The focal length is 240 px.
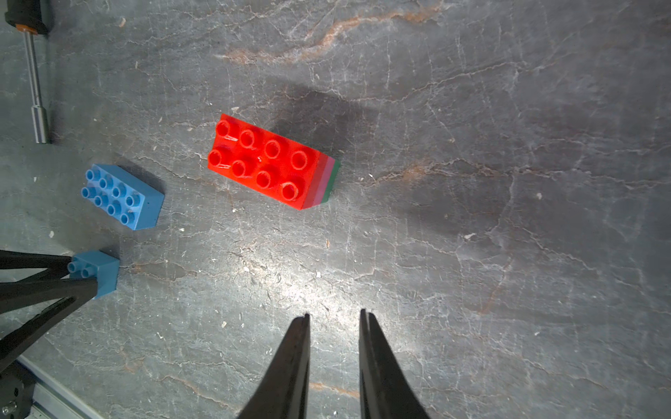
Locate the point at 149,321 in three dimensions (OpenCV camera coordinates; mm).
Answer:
(-179, 109, 231)

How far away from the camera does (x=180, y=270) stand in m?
0.219

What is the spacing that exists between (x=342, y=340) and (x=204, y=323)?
129mm

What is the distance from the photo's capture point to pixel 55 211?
9.91 inches

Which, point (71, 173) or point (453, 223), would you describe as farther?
point (71, 173)

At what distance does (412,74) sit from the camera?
16.4cm

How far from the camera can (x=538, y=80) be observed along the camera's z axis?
5.80 inches

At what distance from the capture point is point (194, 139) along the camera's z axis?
0.207 m

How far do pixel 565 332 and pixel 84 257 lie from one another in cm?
39.2

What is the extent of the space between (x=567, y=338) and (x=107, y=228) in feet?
1.286

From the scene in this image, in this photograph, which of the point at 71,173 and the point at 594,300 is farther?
the point at 71,173

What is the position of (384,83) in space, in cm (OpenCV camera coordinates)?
(3.9, -8.0, 16.8)

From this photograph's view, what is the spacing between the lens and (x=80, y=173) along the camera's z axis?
24.1cm

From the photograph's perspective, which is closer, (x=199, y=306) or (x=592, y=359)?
(x=592, y=359)

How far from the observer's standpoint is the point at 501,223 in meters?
0.157

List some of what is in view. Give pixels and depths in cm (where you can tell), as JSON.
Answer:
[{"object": "screwdriver", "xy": [34, 72]}, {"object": "short blue brick", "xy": [98, 271], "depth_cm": 21.8}]

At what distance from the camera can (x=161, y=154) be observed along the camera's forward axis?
8.50 inches

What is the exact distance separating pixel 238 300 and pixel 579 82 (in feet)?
0.930
